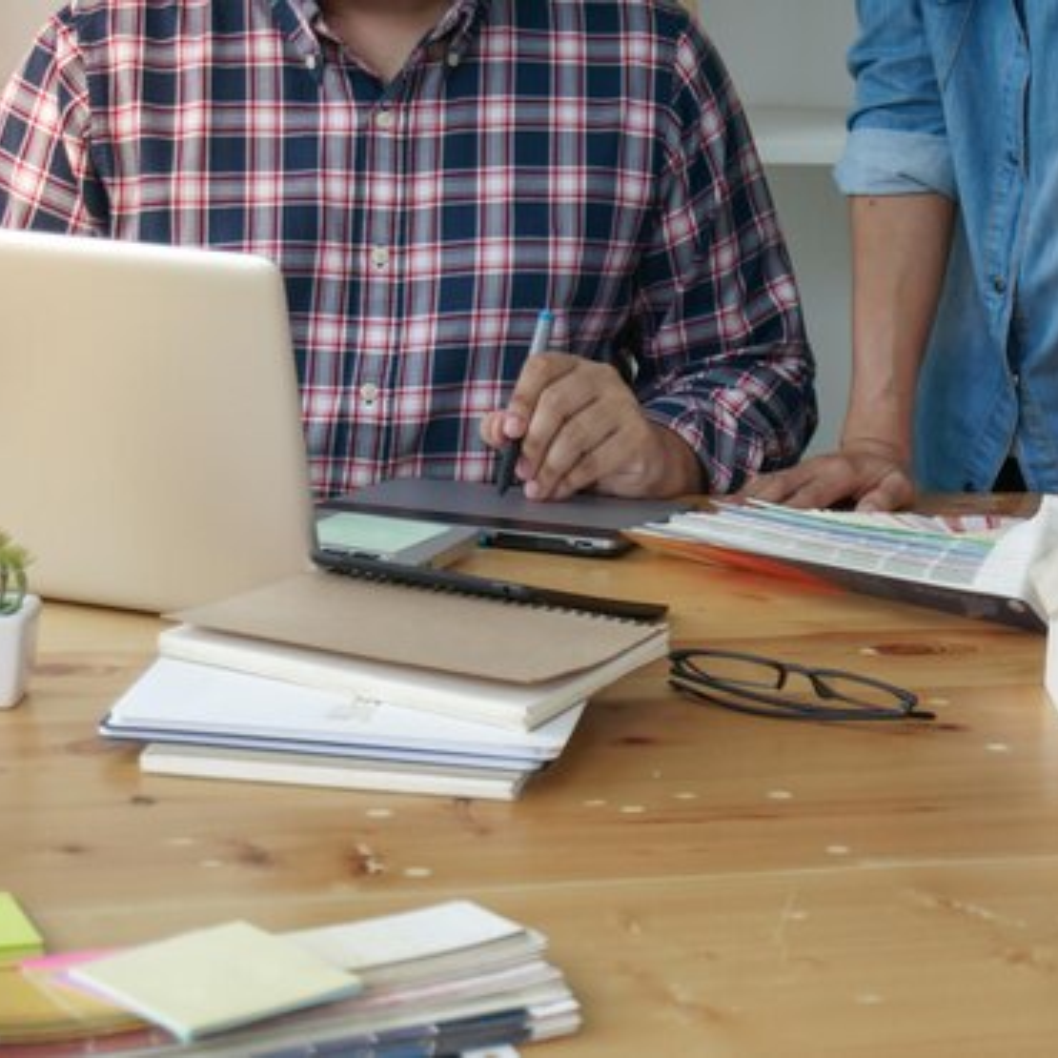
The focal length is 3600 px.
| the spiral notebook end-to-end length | 0.21 metres |
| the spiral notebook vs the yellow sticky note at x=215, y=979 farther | the spiral notebook |
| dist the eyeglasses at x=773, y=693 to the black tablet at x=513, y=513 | 0.31 metres |
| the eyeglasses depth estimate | 1.61 metres |
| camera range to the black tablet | 1.88 metres |
